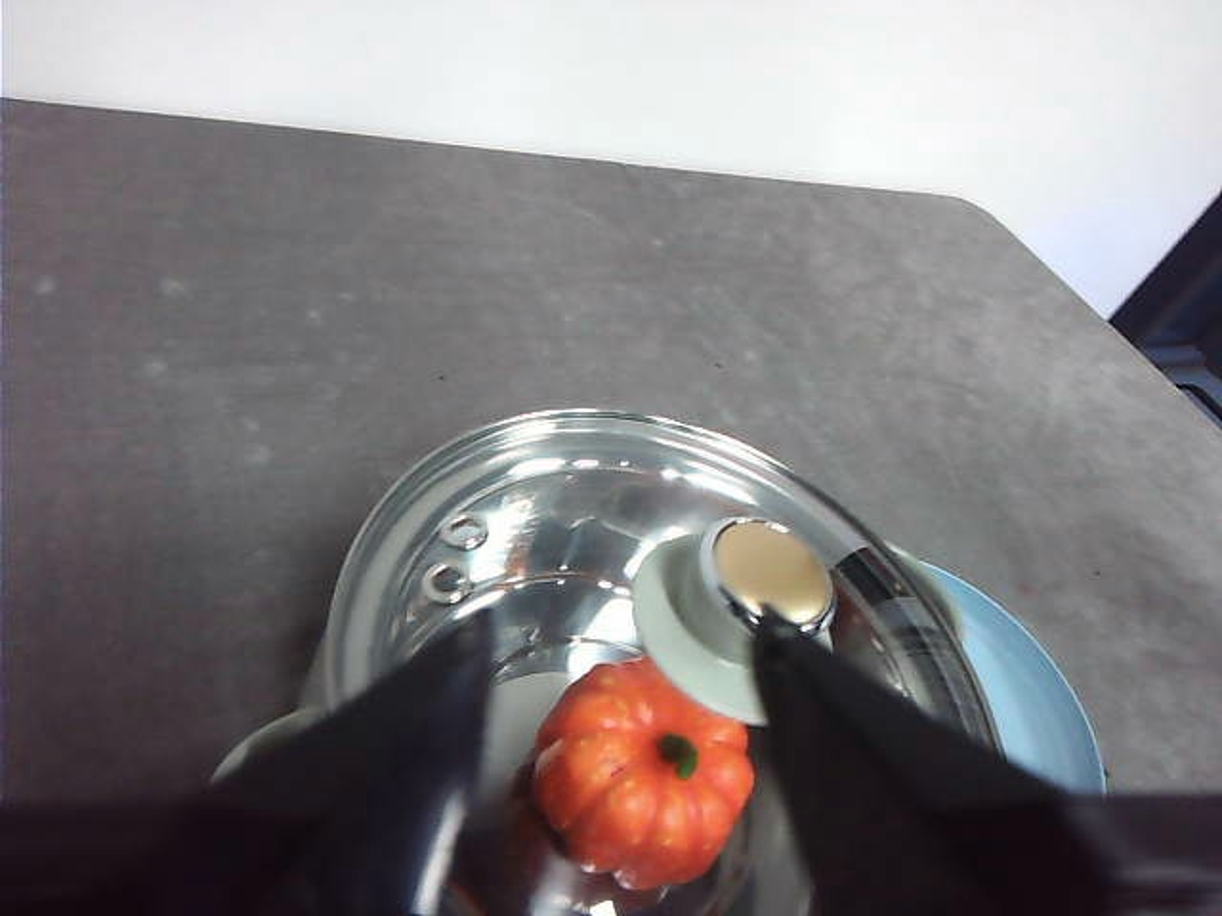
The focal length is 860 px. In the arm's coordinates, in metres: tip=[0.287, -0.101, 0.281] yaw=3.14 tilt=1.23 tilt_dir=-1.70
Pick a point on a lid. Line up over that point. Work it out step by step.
Lid: at (575, 518)
Spot straight below the gripper: below the picture
Error right in the picture ~ 0.029 m
Error up in the picture ~ 0.174 m
Picture right, in the arm's axes = (cos(yaw), sin(yaw)) = (cos(3.14), sin(3.14)) = (-1.000, 0.002)
Picture up, in the arm's axes = (-sin(yaw), cos(yaw)) = (-0.002, -1.000)
Move = error right * picture right + error up * picture up = 0.029 * (-1.000, 0.002) + 0.174 * (-0.002, -1.000) = (-0.029, -0.174) m
Goal = tip + move = (0.287, -0.101) + (-0.029, -0.174) = (0.258, -0.275) m
Length of the move = sqrt((-0.029)**2 + (-0.174)**2) = 0.176 m
Lined up before moving (within 0.02 m)? 0.176 >= 0.02, so no
